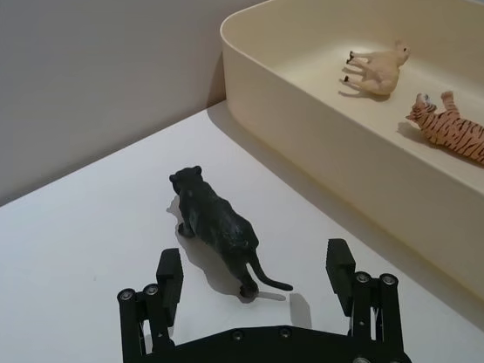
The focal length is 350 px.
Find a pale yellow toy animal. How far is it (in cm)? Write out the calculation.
Location: (380, 68)
Edges: (350, 52), (398, 72)
Size in pixels = sqrt((398 - 350)^2 + (72 - 52)^2) = 52 px
Physical size ≈ 5.5 cm
Distance = focal length * physical size / size in pixels = 350 * 5.5 / 52 = 37.0 cm
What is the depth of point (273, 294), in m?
0.214
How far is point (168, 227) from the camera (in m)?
0.244
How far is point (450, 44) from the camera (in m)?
0.353
